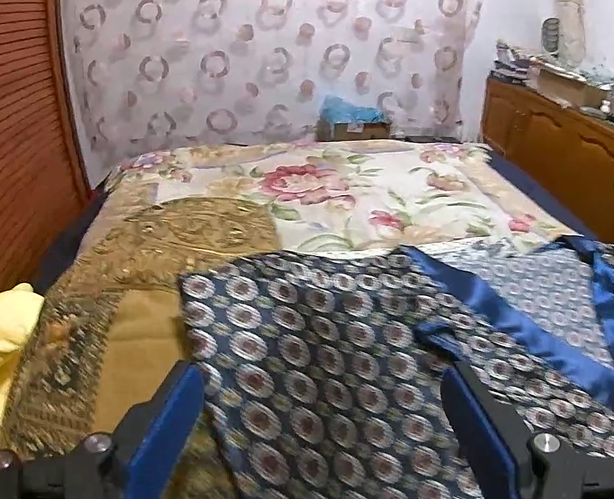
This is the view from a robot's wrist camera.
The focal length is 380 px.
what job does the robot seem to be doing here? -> It seems to be handling or folding the patterned fabric.
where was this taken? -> in a bedroom, over a bed
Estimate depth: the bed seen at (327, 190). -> 1032 millimeters.
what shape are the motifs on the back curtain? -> The motifs on the curtain are mostly round, many of them rings.
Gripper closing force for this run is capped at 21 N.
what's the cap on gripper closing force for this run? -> The closing force is capped at 21 N.
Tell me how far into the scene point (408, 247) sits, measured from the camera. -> 299 millimeters.
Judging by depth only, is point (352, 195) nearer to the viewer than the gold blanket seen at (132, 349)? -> No.
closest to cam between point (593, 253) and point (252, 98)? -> Point (593, 253).
